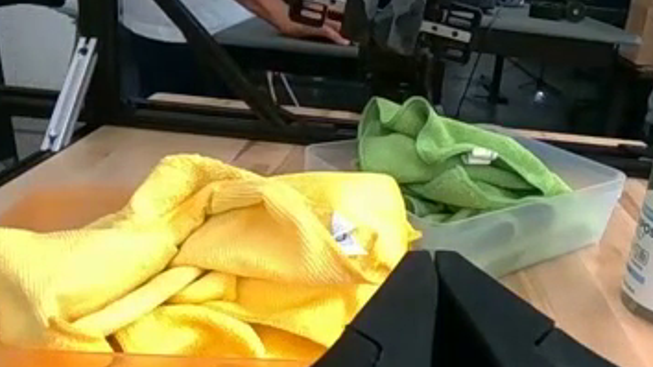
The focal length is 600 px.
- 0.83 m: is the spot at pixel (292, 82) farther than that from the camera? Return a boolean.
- true
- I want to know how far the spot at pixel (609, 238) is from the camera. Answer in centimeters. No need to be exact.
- 56 cm
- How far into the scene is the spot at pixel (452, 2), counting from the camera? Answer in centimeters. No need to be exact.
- 56 cm
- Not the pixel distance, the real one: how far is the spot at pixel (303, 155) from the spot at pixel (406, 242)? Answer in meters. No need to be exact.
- 0.38 m
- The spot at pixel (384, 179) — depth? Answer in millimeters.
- 395 mm
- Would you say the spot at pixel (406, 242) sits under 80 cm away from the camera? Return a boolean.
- true
